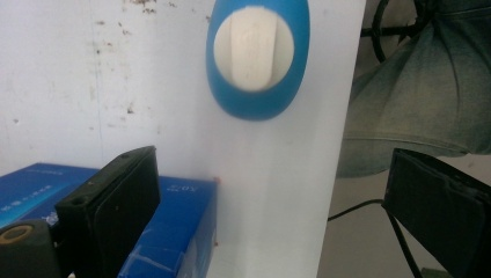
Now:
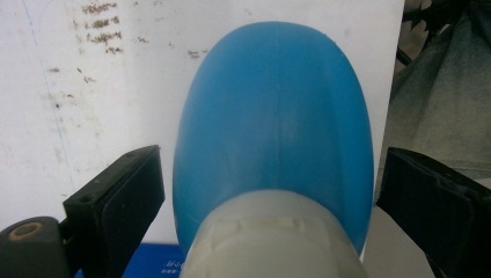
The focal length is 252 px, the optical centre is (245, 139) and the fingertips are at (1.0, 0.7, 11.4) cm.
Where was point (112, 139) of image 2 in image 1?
[138, 82]
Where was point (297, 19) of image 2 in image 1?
out of view
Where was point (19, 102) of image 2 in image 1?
[67, 46]
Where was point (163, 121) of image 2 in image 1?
[181, 70]
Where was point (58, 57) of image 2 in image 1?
[105, 12]
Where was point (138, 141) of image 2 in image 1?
[159, 86]
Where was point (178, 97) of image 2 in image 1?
[195, 52]
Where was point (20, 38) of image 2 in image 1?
out of view
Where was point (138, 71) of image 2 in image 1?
[166, 28]
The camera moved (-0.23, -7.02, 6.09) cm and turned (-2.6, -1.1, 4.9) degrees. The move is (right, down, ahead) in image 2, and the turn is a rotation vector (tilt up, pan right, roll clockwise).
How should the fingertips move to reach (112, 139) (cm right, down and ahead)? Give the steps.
Match in image 1: (138, 82)
Lens distortion: small
Corrected for the turn = (138, 82) rotated by (2.6, 1.1, -4.9) degrees = (138, 80)
Parallax in y = 80 - 139 = -59 px
Pixels from centre = 80 - 139 = -59 px
Depth = (focal length · move down - pixels from centre · move ahead) / parallax = (252 · (-7.02) - (-59) · 6.09) / (-59) = (-1769.04 - (-359.31)) / (-59) = -1409.73 / (-59) = 23.9 cm
Right of the camera = (x - centre x) · depth / focal length = (112 - 245) · 23.9 / 252 = -12.6 cm
Down from the camera = (y - centre y) · depth / focal length = (139 - 139) · 23.9 / 252 = 0.0 cm
From the fingertips = (right, down, depth) - fingertips = (-12.6, 0.0, 23.9) - (1.0, 0.7, 11.4) = (-13.6, -0.7, 12.5) cm
Between the fingers? no
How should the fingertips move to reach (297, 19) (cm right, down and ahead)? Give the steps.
Match in image 1: out of view, so can't triangulate
Depth by eye ≈ 19.5 cm
Right of the camera = (x - centre x) · depth / focal length = (297 - 245) · 19.5 / 252 = 4.0 cm
Down from the camera = (y - centre y) · depth / focal length = (19 - 139) · 19.5 / 252 = -9.3 cm
From the fingertips = (right, down, depth) - fingertips = (4.0, -9.3, 19.5) - (1.0, 0.7, 11.4) = (3.0, -10.0, 8.1) cm
Between the fingers? no
